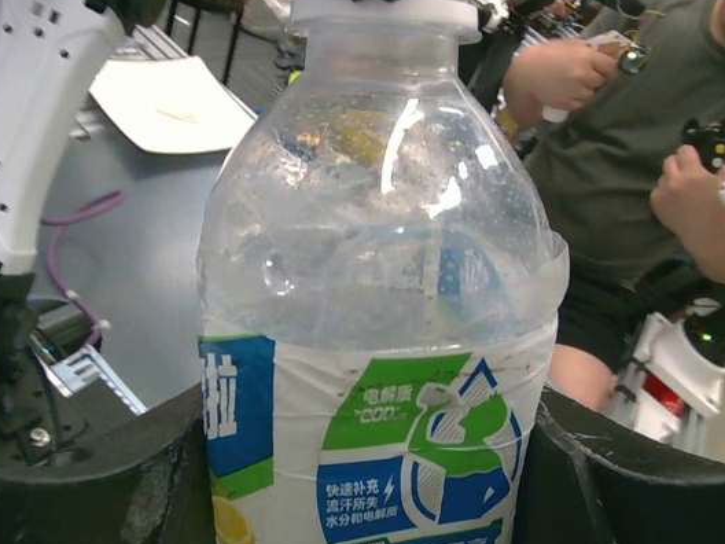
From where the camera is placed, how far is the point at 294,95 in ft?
0.32

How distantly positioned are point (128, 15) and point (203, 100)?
47.0cm

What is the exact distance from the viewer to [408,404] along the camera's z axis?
0.09m

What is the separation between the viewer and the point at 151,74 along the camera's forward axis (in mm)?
834

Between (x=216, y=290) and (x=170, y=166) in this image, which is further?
(x=170, y=166)

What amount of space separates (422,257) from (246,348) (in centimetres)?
3.1

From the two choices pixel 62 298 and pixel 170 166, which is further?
pixel 170 166

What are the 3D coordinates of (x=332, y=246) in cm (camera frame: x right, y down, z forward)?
(-0.5, -0.4, 8.4)

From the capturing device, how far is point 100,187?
26.00 inches

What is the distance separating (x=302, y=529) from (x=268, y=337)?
0.03 m

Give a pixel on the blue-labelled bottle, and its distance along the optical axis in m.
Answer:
(376,372), 0.083 m

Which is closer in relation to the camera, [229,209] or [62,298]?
[229,209]

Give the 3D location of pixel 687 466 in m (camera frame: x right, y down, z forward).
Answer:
(0.041, 0.025, 0.065)

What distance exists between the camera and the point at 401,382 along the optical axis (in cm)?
8.4

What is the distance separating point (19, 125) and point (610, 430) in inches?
15.22

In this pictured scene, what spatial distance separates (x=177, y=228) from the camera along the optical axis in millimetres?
667

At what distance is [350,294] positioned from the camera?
0.08m

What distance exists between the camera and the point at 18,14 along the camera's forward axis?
1.116 feet
